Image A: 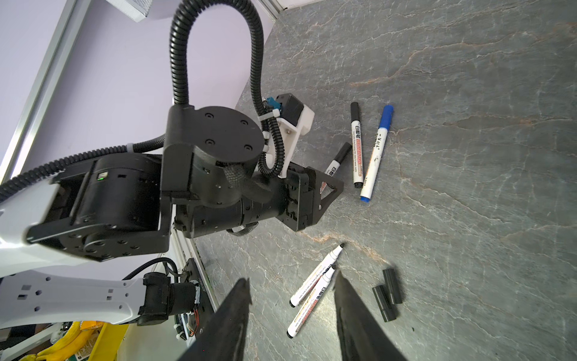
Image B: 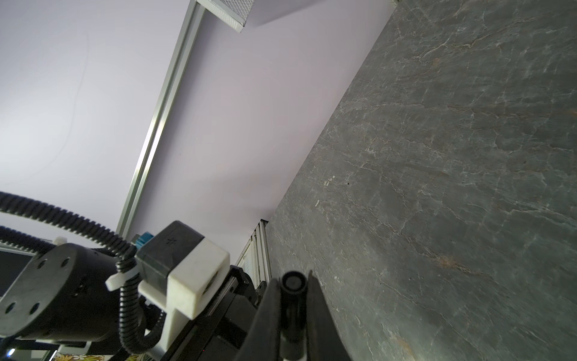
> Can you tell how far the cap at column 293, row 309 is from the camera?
Looks like 7.9 cm.
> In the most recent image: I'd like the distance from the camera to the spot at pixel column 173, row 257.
Looks like 11.9 cm.
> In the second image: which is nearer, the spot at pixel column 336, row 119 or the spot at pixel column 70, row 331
Should be the spot at pixel column 70, row 331.
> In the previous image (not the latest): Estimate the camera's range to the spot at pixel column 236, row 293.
I'd say 8.6 cm.
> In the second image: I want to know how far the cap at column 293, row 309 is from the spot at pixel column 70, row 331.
17.9 cm or so.
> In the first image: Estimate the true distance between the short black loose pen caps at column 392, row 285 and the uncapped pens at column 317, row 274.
I get 10.3 cm.
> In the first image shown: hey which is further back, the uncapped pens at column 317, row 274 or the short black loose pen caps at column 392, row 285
The uncapped pens is farther.
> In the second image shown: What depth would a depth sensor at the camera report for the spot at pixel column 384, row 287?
Looks like 26.8 cm.
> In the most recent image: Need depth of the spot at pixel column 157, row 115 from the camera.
The depth is 48.5 cm.
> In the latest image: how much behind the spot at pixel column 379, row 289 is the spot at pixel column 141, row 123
I'd say 22.8 cm.
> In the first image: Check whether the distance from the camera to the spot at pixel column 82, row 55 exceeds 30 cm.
yep
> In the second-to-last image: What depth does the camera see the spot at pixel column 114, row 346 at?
It's 72.0 cm away.
